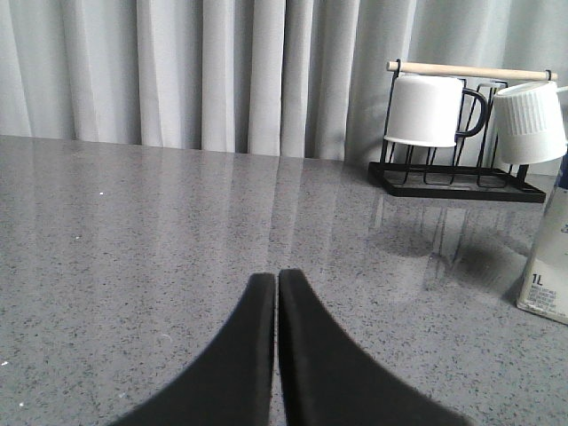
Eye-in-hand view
Q: Which is nearer to the camera, would you say: the spot at pixel column 240, row 143 or the carton at column 547, row 276?
A: Looks like the carton at column 547, row 276.
Q: So how far away from us is the spot at pixel column 294, row 356 in this picture in centimeters? Roughly is fine.
A: About 8 cm from the camera.
Q: From where this photo was taken, how far away is the spot at pixel column 435, row 353 in centimeters? Roughly is fine.
A: Somewhere near 30 cm.
Q: As seen in the photo, which lies farther from the camera: the spot at pixel column 429, row 353 or the spot at pixel column 544, row 97?
A: The spot at pixel column 544, row 97 is deeper.
Q: Which one is less deep in the scene, the spot at pixel column 406, row 194 or the spot at pixel column 185, row 366?
A: Looks like the spot at pixel column 185, row 366.
